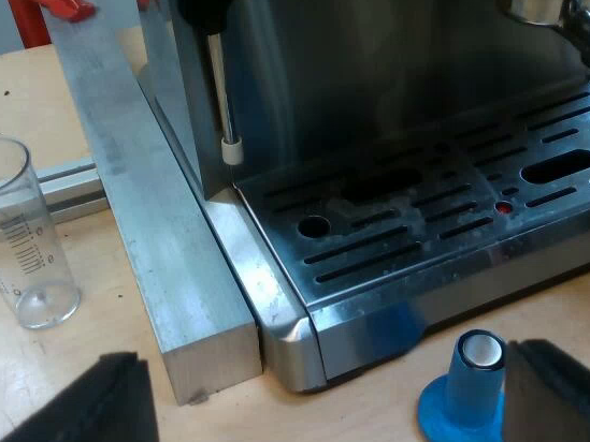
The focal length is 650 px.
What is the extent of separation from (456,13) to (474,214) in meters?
0.125

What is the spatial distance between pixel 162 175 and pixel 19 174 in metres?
0.108

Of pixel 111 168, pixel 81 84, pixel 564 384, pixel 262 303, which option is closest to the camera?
pixel 564 384

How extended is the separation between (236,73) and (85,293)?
0.178m

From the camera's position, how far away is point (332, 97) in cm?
40.7

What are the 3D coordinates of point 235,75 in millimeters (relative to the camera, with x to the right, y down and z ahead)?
(-33, -81, 369)

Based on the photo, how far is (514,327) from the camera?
39.5cm

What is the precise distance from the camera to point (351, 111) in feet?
1.380

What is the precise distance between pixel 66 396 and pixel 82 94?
45.3cm

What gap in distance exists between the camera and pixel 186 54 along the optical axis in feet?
1.159

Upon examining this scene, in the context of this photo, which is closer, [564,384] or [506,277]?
[564,384]

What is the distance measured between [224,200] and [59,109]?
0.255 meters

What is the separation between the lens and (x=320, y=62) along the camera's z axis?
0.389 m

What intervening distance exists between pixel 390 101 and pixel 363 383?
0.183 metres

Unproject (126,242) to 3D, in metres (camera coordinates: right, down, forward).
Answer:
(-0.100, 0.013, 0.391)

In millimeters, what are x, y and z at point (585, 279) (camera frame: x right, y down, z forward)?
(189, 38, 421)

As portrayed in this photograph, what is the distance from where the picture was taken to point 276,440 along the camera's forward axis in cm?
34.8

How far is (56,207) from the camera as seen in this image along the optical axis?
47.1cm

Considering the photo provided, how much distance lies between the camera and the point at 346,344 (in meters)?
0.347

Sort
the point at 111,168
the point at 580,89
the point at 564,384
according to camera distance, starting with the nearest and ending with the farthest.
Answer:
the point at 564,384 → the point at 111,168 → the point at 580,89

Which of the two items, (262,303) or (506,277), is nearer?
(262,303)

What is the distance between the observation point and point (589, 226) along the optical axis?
384 millimetres
